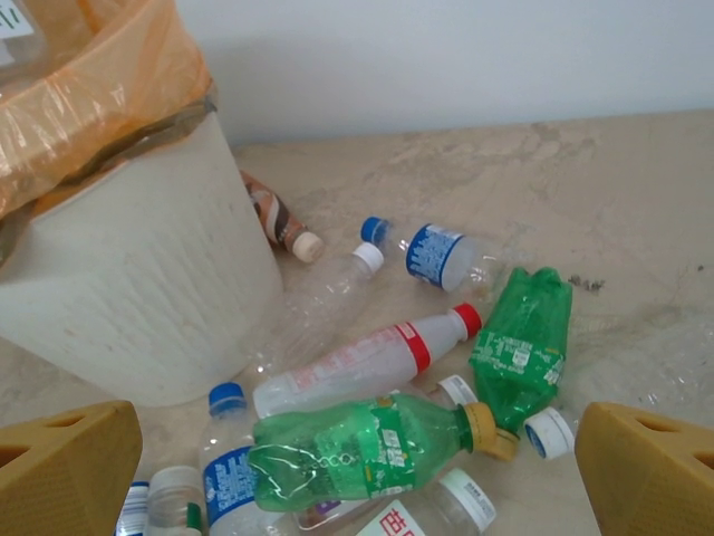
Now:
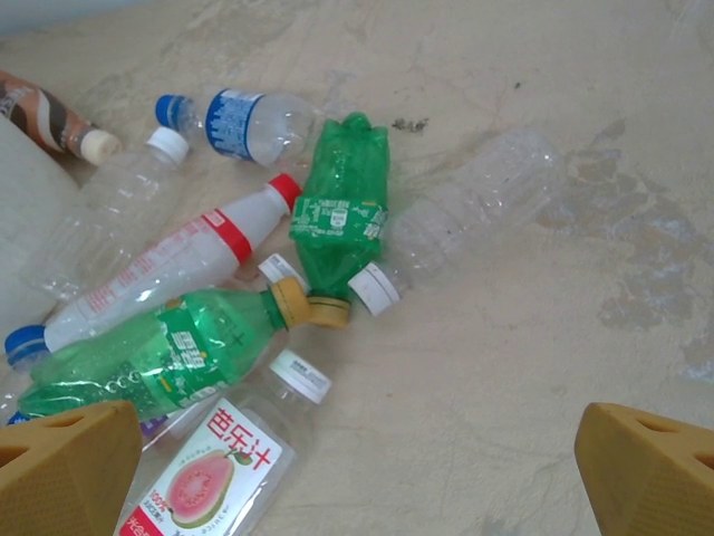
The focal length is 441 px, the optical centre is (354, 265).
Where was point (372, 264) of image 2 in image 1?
[551, 408]
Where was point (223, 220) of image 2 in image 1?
[414, 334]
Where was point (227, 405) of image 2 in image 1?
[400, 508]
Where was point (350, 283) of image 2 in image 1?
[529, 421]
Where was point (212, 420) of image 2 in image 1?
[385, 518]
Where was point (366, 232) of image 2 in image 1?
[546, 377]
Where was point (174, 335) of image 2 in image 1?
[384, 431]
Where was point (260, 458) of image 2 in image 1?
out of view
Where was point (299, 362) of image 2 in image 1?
[473, 485]
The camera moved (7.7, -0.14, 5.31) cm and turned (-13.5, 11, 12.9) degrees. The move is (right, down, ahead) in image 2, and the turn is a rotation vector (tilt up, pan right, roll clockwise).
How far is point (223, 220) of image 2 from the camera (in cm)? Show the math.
Match in image 1: (414, 334)
Lens distortion: small
With the camera's turn undone = (414, 334) rotated by (13.5, -11, -12.9) degrees = (331, 224)
Shift in x = 331 − 223 = 108 px
Pixels from centre = 331 − 354 = -23 px
Depth = (focal length × move right − pixels from centre × move ahead) / shift = (441 × 7.7 − (-23) × 5.31) / 108 = (3395.7 − (-122.13)) / 108 = 3517.83 / 108 = 32.6 cm
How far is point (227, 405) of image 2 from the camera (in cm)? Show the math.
Match in image 1: (400, 508)
Lens distortion: small
With the camera's turn undone = (400, 508) rotated by (13.5, -11, -12.9) degrees = (352, 380)
Shift in x = 352 − 227 = 125 px
Pixels from centre = 352 − 354 = -2 px
Depth = (focal length × move right − pixels from centre × move ahead) / shift = (441 × 7.7 − (-2) × 5.31) / 125 = (3395.7 − (-10.62)) / 125 = 3406.32 / 125 = 27.3 cm
